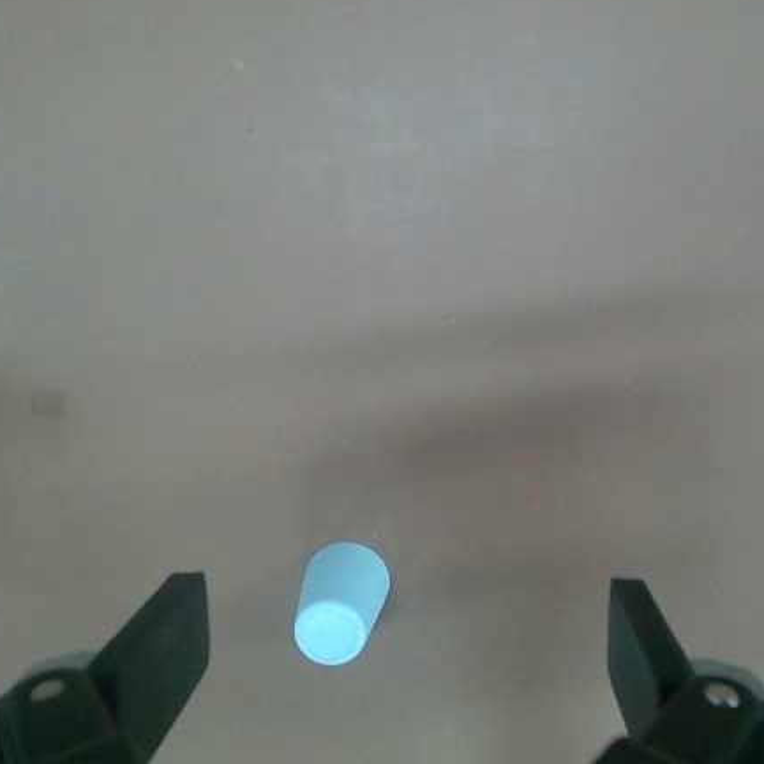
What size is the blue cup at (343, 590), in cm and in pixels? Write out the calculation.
Physical size ≈ 10.2 cm
Edge pixels: (320, 661), (359, 544)
Size in pixels = √((359 - 320)² + (661 - 544)²) = 123 px
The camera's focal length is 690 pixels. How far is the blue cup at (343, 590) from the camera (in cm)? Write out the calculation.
Distance from the camera = focal length × physical size / size in pixels = 690 × 10.2 / 123 = 57.2 cm
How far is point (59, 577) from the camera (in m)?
0.614
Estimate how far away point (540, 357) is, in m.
0.575
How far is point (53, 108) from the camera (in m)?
0.540
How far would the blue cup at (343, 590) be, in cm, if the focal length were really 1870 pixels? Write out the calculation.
Distance from the camera = focal length × physical size / size in pixels = 1870 × 10.2 / 123 = 155.1 cm
